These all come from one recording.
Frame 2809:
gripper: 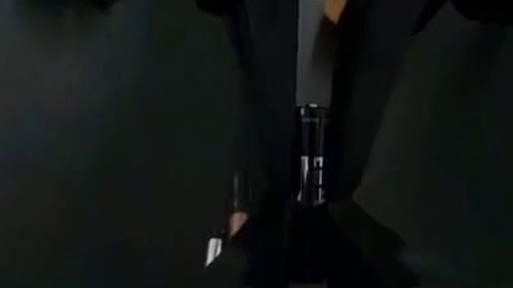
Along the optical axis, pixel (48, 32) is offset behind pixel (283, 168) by 0.287 metres.
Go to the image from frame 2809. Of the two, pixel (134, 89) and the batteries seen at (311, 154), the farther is pixel (134, 89).
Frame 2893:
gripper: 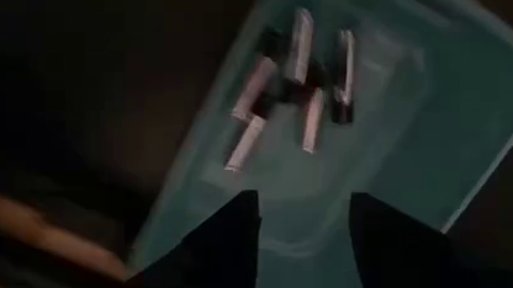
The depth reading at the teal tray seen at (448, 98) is 0.181 metres.
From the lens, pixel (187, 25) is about 0.187 metres away.
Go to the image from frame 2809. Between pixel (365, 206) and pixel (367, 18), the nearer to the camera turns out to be pixel (367, 18).
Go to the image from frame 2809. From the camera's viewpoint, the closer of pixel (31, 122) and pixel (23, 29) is pixel (31, 122).
